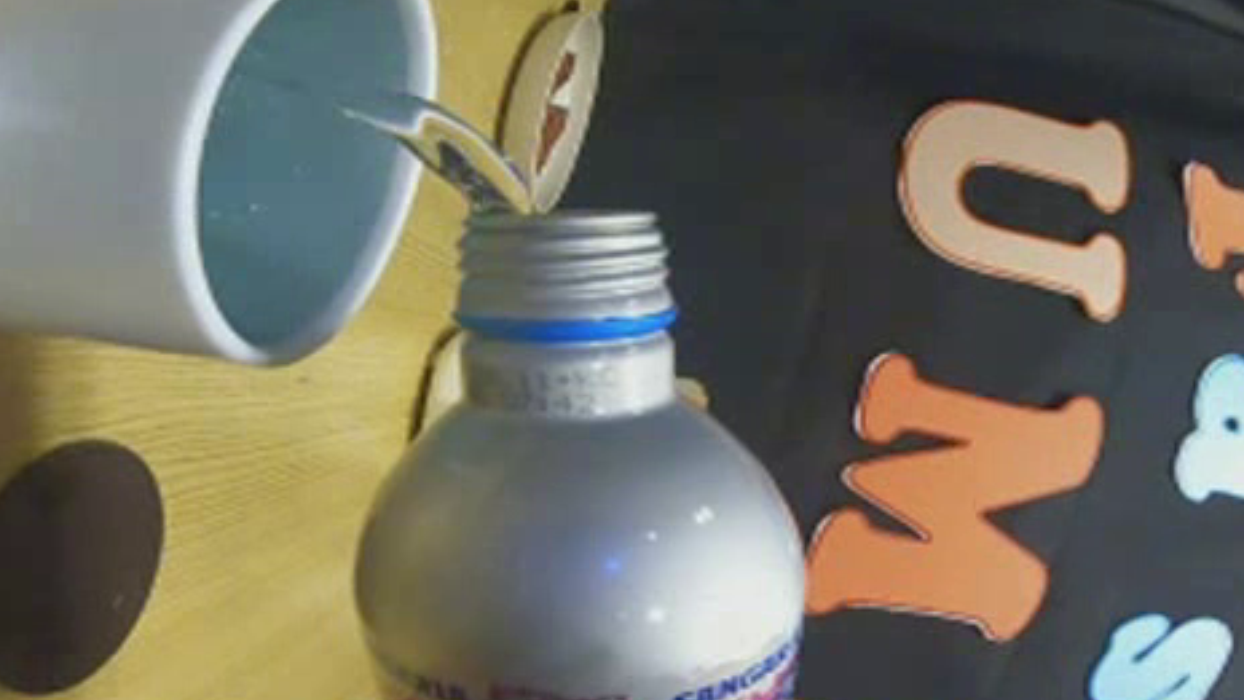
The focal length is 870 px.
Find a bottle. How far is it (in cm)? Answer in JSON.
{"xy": [583, 620], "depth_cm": 10.1}
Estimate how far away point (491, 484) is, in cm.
10.8
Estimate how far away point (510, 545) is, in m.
0.10
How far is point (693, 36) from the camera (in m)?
0.77
